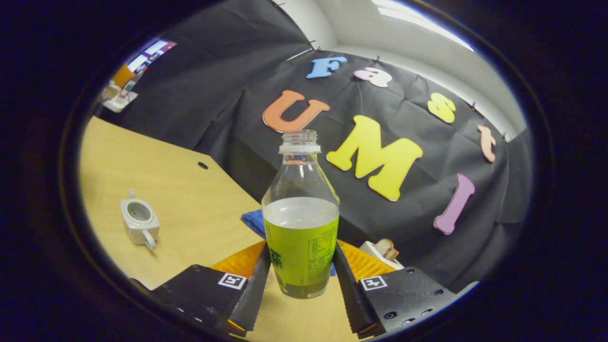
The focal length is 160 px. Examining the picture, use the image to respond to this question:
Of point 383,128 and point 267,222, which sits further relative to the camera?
point 383,128

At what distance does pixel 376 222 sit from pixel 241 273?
1.842 ft

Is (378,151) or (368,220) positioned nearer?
(368,220)

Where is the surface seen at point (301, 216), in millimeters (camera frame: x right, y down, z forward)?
(-2, 31, 97)

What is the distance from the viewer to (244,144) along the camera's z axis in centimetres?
79.0

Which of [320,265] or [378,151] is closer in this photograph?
[320,265]

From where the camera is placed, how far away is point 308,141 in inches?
4.37

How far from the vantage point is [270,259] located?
119 millimetres

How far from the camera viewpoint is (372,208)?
54.1cm

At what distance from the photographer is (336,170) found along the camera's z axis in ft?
2.08

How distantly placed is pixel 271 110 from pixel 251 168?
421 mm

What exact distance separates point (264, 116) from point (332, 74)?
0.60m

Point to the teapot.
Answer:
(139,222)

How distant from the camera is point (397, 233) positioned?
1.565 ft

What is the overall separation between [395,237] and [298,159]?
591 millimetres

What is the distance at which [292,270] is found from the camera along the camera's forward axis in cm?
10.1

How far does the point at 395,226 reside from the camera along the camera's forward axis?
48.7 cm

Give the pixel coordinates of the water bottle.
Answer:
(301, 223)

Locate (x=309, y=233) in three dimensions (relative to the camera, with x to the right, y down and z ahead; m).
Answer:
(0.003, 0.044, 0.094)
